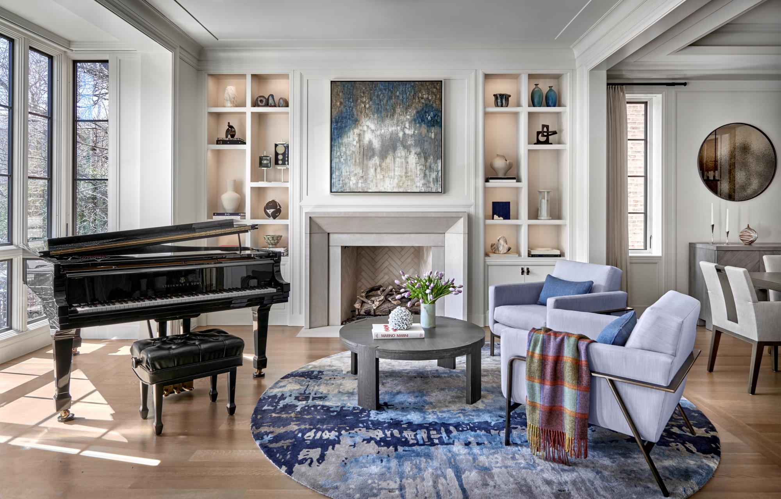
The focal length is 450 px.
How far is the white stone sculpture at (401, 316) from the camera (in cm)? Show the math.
Opposite edges: (388, 320), (412, 320)
Real size ~ 17.1 cm
Size in pixels = 412 - 388 = 24 px
Depth = focal length * real size / size in pixels = 450 * 17.1 / 24 = 320.6 cm
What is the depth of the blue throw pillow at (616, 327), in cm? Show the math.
Opposite edges: (632, 310), (613, 344)
Real size ~ 19.1 cm
Size in pixels = sqrt((632 - 613)**2 + (344 - 310)**2) = 39 px
Depth = focal length * real size / size in pixels = 450 * 19.1 / 39 = 220.4 cm
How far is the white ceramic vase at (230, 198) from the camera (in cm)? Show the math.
Opposite edges: (234, 180), (224, 209)
Real size ~ 34.7 cm
Size in pixels = sqrt((234 - 224)**2 + (209 - 180)**2) = 31 px
Depth = focal length * real size / size in pixels = 450 * 34.7 / 31 = 503.7 cm
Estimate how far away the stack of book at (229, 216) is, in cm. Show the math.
Opposite edges: (212, 215), (245, 215)
Real size ~ 37.5 cm
Size in pixels = 245 - 212 = 33 px
Depth = focal length * real size / size in pixels = 450 * 37.5 / 33 = 511.4 cm
